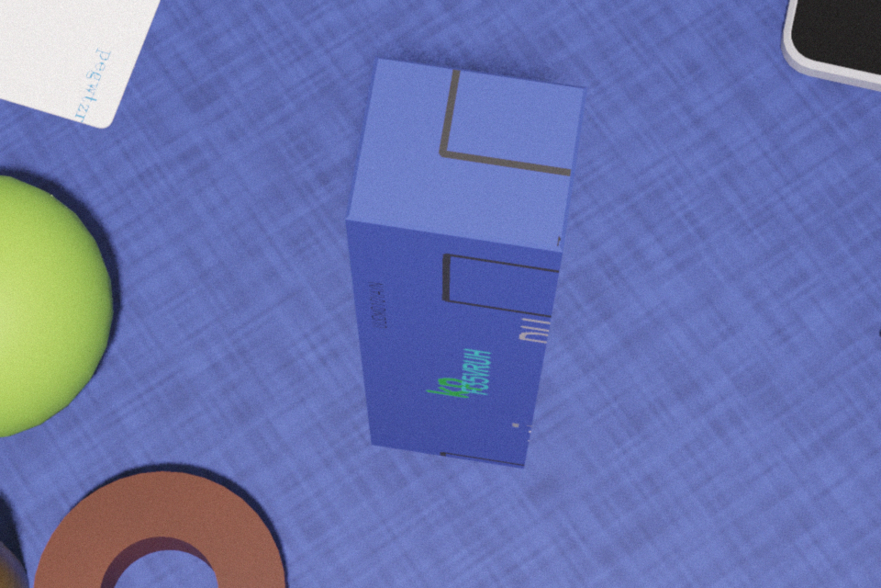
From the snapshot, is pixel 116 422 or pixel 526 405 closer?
pixel 526 405

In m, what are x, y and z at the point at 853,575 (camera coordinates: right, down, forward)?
(0.115, 0.079, 0.576)

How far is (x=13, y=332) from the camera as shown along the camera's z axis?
53.3 centimetres

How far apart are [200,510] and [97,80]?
142mm

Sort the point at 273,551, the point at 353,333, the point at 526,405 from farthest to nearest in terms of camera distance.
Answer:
1. the point at 353,333
2. the point at 273,551
3. the point at 526,405

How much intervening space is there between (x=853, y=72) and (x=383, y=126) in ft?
0.80

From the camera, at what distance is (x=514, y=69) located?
0.62 meters

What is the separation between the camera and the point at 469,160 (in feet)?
1.36

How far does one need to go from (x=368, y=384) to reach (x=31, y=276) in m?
0.09

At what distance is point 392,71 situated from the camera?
420 millimetres

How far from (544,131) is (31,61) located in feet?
0.84

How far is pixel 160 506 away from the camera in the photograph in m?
0.56

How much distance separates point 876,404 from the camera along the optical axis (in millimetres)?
591

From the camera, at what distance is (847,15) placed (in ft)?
2.04

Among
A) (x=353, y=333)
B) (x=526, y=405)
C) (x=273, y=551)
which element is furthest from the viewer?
(x=353, y=333)

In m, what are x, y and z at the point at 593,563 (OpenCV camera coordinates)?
(0.043, 0.075, 0.577)

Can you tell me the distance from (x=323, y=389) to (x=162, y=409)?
46 millimetres

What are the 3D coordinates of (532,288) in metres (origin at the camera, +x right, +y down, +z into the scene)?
(0.019, -0.001, 0.433)

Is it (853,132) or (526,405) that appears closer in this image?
(526,405)

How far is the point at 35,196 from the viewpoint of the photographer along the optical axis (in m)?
0.55

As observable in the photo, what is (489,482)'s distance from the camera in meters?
0.58

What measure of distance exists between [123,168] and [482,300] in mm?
200
